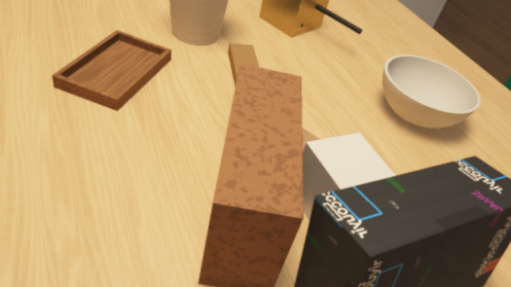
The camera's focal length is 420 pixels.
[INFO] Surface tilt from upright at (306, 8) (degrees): 0
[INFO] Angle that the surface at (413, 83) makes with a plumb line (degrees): 40
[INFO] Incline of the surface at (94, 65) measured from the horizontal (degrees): 1
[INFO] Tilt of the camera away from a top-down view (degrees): 49
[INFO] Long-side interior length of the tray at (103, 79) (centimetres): 8.8
